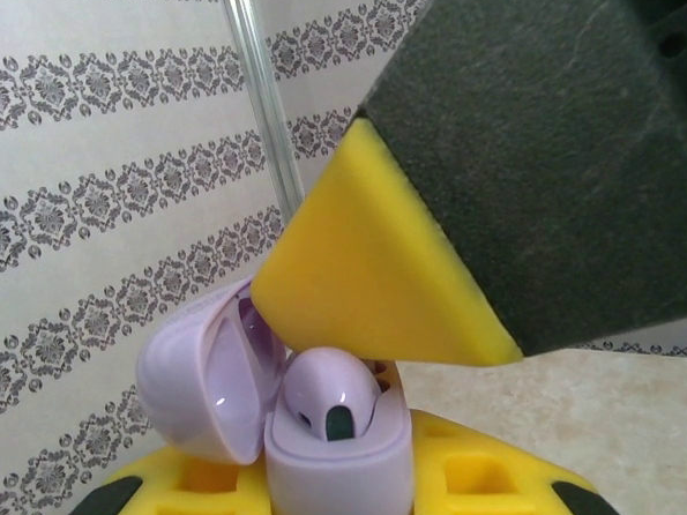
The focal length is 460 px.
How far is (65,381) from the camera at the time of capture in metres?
0.518

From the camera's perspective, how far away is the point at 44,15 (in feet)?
1.667

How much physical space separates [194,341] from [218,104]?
0.725 metres

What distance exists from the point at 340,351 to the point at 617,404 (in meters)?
0.563

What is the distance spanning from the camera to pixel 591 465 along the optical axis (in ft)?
1.457

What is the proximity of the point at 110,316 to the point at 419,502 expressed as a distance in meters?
0.589

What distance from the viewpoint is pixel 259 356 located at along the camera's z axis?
0.074 metres

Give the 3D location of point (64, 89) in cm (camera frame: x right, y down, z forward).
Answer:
(-32.4, -19.5, 52.4)

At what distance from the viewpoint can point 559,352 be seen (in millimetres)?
622

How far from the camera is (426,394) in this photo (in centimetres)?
60.5

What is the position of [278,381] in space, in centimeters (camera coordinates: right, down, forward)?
(-1.1, 2.1, 7.5)

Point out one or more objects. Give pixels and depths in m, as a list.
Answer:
- open purple charging case (340,458): 0.058 m

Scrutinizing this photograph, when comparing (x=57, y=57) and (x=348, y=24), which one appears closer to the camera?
(x=57, y=57)

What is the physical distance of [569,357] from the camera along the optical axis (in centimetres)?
60.9

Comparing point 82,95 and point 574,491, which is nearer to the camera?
point 574,491

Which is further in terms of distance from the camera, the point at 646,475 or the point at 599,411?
the point at 599,411

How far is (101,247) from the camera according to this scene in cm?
55.8

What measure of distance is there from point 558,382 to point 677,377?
131 mm
